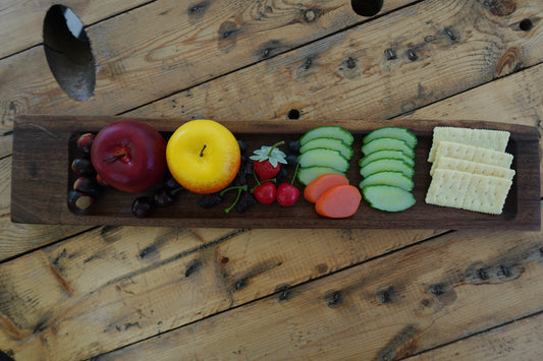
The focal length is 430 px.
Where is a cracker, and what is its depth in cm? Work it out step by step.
Location: (472, 167)
Edge pixels: (434, 162), (513, 173)
Apparent size = √((513 − 434)² + (173 − 162)²) = 80 px
Physical size ≈ 8.5 cm
Distance = focal length × physical size / apparent size = 430 × 8.5 / 80 = 45.7 cm
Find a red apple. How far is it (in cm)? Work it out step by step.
Location: (129, 156)
Edge pixels: (94, 140), (165, 170)
Apparent size = √((165 − 94)² + (170 − 140)²) = 77 px
Physical size ≈ 7.5 cm
Distance = focal length × physical size / apparent size = 430 × 7.5 / 77 = 41.9 cm
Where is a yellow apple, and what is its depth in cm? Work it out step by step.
Location: (203, 156)
Edge pixels: (177, 128), (229, 183)
Apparent size = √((229 − 177)² + (183 − 128)²) = 76 px
Physical size ≈ 7.2 cm
Distance = focal length × physical size / apparent size = 430 × 7.2 / 76 = 40.7 cm
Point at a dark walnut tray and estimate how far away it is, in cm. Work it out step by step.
Location: (113, 204)
Edge pixels: (15, 172), (537, 188)
Apparent size = √((537 − 15)² + (188 − 172)²) = 522 px
Physical size ≈ 56.4 cm
Distance = focal length × physical size / apparent size = 430 × 56.4 / 522 = 46.5 cm
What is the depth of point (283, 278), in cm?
49.3
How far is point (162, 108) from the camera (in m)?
0.501
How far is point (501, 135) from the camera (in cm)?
45.7
